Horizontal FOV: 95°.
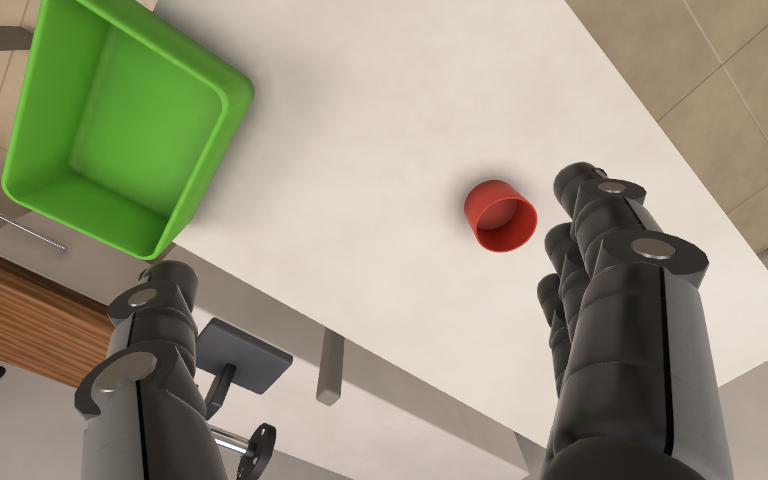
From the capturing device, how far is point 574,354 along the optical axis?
57mm

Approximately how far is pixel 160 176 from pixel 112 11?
225mm

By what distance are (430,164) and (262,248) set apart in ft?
1.011

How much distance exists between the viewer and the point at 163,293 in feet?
0.363

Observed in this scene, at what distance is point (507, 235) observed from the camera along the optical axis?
558 mm

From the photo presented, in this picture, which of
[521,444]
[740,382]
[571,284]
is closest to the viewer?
[571,284]

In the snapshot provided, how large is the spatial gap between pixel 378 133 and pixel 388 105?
41 mm

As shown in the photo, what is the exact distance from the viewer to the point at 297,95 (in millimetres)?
480

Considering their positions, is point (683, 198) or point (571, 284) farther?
point (683, 198)

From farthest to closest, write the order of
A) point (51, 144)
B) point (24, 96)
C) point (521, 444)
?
1. point (521, 444)
2. point (51, 144)
3. point (24, 96)

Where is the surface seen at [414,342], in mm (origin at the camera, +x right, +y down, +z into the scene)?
(62, 208, 720)

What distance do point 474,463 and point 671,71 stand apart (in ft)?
5.726

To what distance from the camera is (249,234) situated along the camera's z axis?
0.581 metres

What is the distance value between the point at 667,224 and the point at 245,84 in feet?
2.295

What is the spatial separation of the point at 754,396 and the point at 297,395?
1.769 m

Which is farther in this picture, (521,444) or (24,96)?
(521,444)

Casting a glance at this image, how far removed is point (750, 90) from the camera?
1.263 metres

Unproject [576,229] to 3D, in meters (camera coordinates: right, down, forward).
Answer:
(0.053, -0.003, 0.097)

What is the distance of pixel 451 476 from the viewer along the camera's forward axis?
1.664 meters

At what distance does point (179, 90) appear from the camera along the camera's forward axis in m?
0.463

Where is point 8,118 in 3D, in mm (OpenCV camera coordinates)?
(-1265, -409, 1195)

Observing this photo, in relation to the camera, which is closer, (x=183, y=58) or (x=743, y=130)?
(x=183, y=58)

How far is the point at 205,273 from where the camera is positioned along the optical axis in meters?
1.227
